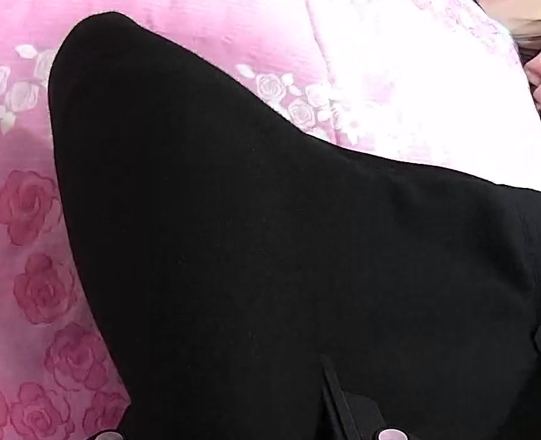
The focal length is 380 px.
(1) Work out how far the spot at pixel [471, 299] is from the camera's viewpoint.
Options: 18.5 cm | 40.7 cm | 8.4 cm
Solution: 18.5 cm
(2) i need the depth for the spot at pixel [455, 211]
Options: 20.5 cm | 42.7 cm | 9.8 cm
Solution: 20.5 cm
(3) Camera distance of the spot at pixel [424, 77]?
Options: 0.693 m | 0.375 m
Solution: 0.375 m
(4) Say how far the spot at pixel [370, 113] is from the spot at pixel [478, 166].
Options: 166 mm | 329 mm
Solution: 166 mm
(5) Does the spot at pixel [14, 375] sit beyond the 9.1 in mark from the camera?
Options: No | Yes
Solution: No
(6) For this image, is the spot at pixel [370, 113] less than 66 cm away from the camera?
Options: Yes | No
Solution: Yes
